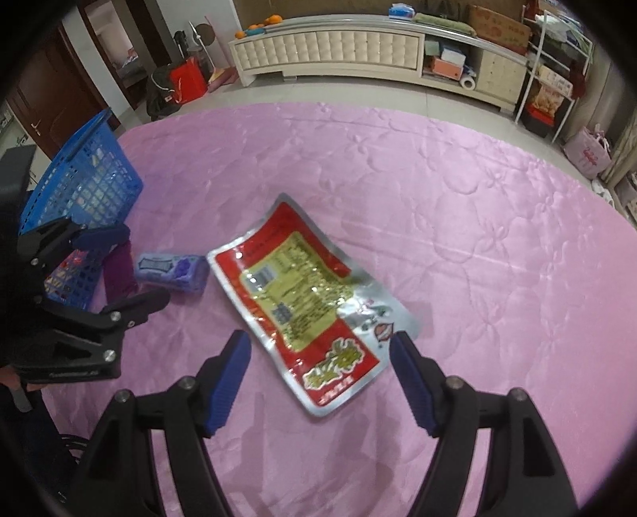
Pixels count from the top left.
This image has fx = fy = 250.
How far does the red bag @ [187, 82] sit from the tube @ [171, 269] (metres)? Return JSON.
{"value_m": 1.895}
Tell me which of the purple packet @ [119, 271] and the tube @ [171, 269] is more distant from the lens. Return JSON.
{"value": "purple packet"}
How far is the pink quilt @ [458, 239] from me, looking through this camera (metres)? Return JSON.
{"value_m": 0.171}
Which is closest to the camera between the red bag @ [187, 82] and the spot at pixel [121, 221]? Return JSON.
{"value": "spot at pixel [121, 221]"}
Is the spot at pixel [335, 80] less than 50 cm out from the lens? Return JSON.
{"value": false}
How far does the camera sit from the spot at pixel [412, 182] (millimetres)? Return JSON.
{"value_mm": 199}
